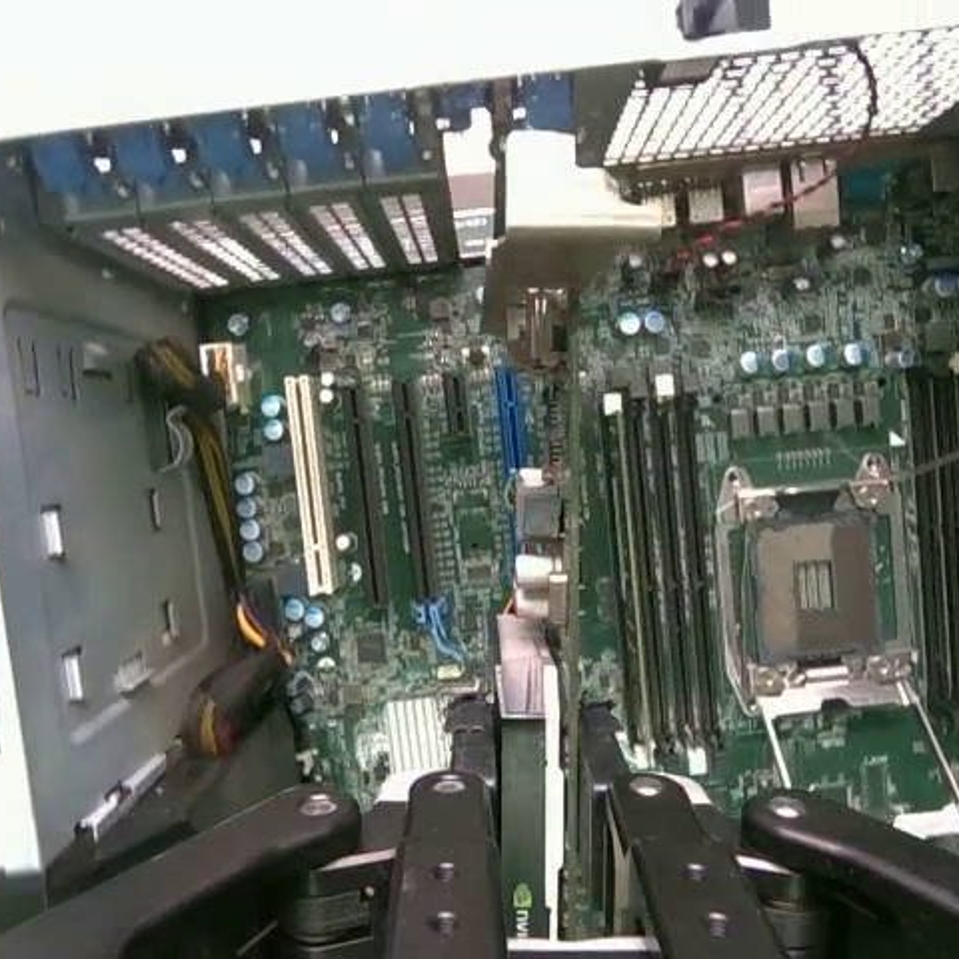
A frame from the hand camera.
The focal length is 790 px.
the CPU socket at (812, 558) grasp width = 3.1 inches.
